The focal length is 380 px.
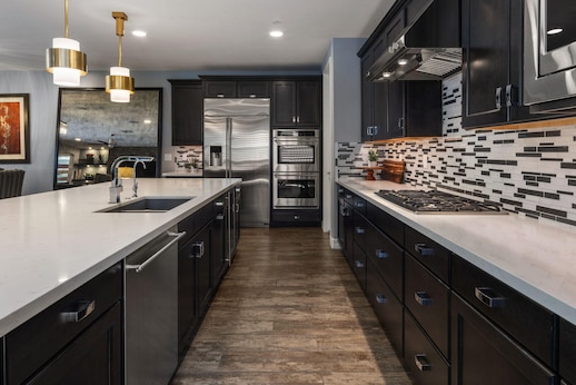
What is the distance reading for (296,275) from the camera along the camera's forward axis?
370cm

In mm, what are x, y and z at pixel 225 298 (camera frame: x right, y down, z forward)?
(-506, 852, 3099)

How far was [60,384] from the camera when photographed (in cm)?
93

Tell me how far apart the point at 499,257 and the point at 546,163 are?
0.87 meters

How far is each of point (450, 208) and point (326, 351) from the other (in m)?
1.08

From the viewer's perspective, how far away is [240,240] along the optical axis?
518cm

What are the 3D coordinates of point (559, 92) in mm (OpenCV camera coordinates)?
(787, -289, 1092)

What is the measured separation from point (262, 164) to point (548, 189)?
464cm

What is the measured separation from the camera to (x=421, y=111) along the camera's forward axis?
123 inches

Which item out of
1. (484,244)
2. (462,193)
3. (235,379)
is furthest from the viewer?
(462,193)

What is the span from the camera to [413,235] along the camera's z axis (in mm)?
1818

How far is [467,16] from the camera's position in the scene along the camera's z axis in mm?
1855

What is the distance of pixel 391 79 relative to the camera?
2924 millimetres

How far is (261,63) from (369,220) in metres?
3.98

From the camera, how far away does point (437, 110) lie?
3.11 m

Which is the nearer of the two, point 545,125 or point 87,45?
point 545,125

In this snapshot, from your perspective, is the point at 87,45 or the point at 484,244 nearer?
the point at 484,244

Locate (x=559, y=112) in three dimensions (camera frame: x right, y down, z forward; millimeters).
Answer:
(858, -252, 1192)

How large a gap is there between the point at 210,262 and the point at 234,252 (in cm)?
135

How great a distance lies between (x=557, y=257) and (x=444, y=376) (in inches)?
25.3

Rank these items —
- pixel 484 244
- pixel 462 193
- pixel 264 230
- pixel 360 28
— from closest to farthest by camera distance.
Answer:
1. pixel 484 244
2. pixel 462 193
3. pixel 360 28
4. pixel 264 230

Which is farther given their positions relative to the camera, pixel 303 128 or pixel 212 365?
pixel 303 128

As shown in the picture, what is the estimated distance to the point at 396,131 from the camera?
3.39 metres
